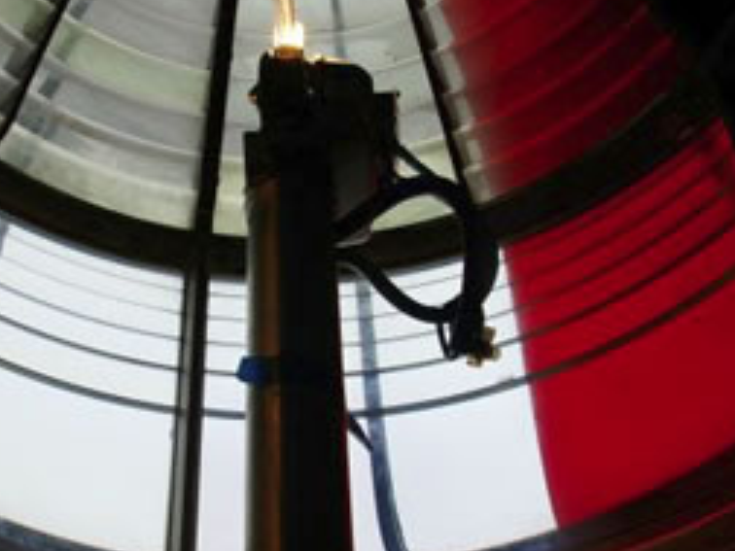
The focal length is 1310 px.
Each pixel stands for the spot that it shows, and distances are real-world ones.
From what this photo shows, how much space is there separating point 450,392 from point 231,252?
3.67 ft

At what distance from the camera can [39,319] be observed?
494 cm

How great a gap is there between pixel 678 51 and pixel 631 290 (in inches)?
41.9

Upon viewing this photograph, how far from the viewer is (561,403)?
16.5 ft

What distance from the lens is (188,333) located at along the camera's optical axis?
522cm

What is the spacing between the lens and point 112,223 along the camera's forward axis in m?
5.45

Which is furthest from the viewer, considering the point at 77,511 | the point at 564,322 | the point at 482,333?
the point at 564,322

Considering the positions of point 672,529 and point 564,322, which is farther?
point 564,322

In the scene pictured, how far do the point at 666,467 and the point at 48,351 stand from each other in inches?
88.4

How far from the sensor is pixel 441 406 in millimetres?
5131

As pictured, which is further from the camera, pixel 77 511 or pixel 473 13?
pixel 473 13

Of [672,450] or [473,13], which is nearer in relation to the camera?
[672,450]

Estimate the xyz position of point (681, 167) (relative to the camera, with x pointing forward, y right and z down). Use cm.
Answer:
(539, 123, -42)

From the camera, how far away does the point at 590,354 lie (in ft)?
16.9

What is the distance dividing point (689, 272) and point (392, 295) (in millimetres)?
2094

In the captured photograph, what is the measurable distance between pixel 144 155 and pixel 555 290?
1.85 m

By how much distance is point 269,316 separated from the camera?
313 centimetres

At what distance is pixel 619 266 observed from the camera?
210 inches

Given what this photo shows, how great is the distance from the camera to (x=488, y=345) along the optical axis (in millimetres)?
3325

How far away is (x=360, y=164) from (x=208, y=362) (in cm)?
202

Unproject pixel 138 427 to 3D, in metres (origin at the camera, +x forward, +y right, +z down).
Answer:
(4.80, -0.85, 0.56)

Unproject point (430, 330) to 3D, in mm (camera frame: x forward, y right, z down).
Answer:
(5398, 250, 227)

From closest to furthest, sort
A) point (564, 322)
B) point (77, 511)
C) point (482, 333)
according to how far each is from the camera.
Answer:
1. point (482, 333)
2. point (77, 511)
3. point (564, 322)
